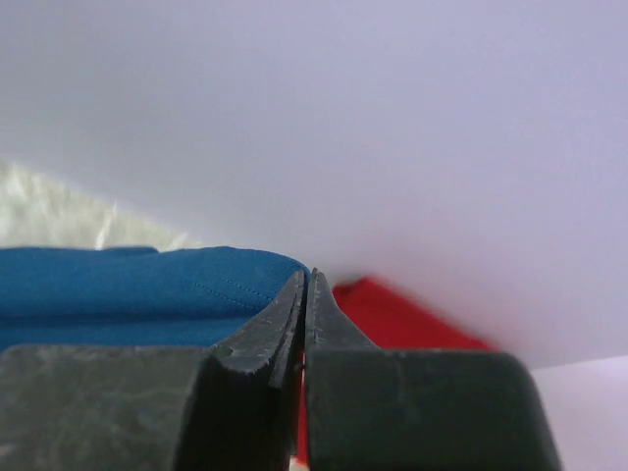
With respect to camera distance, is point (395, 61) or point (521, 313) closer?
point (395, 61)

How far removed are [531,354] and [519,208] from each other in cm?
30.2

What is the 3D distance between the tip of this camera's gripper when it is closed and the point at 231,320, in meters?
0.039

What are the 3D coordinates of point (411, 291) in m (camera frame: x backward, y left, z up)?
(-0.456, -0.106, -0.069)

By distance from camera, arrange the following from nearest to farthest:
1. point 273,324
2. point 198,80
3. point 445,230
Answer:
1. point 273,324
2. point 198,80
3. point 445,230

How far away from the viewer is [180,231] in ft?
1.621

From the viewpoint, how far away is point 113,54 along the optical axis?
11.15 inches

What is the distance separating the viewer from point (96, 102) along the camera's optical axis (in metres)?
0.336

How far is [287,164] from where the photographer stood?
0.329 meters

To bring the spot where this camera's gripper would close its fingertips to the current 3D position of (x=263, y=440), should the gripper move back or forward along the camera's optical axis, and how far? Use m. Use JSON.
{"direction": "back", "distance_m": 0.091}

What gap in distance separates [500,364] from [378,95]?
0.235m

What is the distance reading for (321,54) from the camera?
0.765 ft

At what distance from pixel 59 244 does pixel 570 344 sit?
60.7cm

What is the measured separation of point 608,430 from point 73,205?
66.4 cm

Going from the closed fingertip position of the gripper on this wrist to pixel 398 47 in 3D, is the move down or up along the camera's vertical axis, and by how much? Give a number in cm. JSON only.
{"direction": "up", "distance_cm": 12.3}

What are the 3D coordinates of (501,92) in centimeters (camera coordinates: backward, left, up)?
(-21.8, -10.3, 8.0)

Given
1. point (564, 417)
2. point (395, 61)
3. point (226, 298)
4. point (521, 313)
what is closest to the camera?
point (226, 298)

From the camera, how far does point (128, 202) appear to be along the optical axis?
47.8cm

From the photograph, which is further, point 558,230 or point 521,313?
point 521,313

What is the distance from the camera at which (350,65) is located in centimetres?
23.3

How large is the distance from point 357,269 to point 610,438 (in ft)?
1.053

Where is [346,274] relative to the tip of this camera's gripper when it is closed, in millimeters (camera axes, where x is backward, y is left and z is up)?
(-315, -35, -30)

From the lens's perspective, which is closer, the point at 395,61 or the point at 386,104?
the point at 395,61

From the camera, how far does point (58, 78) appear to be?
0.326 meters

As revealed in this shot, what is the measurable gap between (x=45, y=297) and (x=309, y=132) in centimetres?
19.6

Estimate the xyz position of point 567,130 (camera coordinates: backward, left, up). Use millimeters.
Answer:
(-225, -145, 61)

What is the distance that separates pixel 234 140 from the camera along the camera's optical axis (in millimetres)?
324
